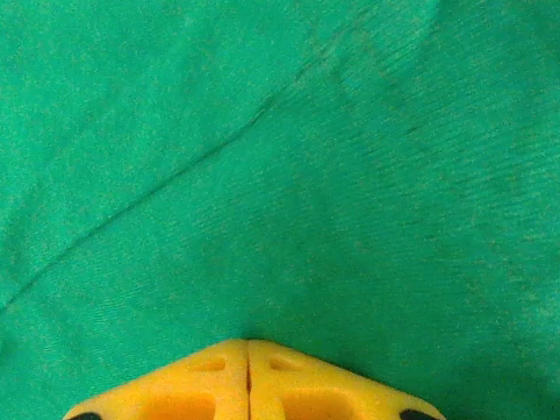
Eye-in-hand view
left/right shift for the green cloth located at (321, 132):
0.011 meters to the right
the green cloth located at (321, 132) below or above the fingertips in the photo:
above
